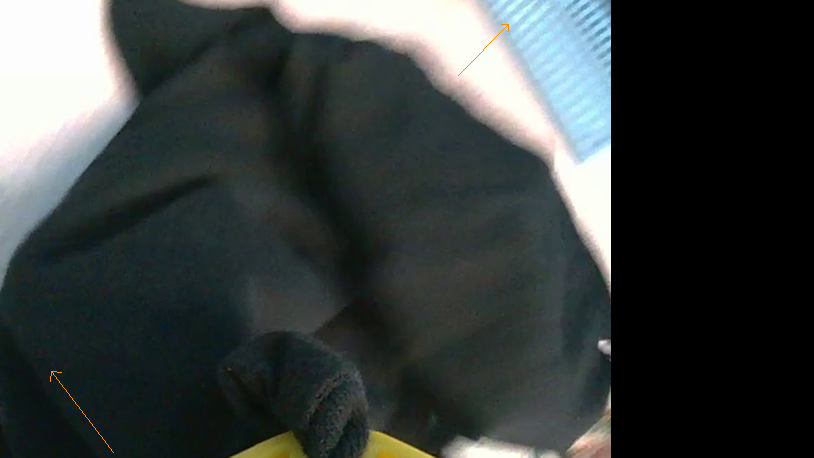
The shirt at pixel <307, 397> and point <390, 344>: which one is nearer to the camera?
Out of the shirt at pixel <307, 397> and point <390, 344>, closest to the camera is the shirt at pixel <307, 397>.
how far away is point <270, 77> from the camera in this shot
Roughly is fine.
The distance between the lens and point <270, 77> is 10 in.
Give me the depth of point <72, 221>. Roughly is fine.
Relative to the camera, point <72, 221> sits at a depth of 7 in.
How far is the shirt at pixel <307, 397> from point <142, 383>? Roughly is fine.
A straight line from the shirt at pixel <307, 397> to point <142, 383> would be 3 in long.
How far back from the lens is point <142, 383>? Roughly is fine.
The picture puts point <142, 383> at a depth of 6 in.
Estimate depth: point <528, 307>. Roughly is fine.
Seen from the camera, point <528, 307> lies at a depth of 8 in.
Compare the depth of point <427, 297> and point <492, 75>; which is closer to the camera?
Comparing point <427, 297> and point <492, 75>, the smaller distance from the camera belongs to point <427, 297>.
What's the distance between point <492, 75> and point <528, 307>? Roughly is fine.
The 3D distance between point <492, 75> and point <528, 307> comes to 17 in.
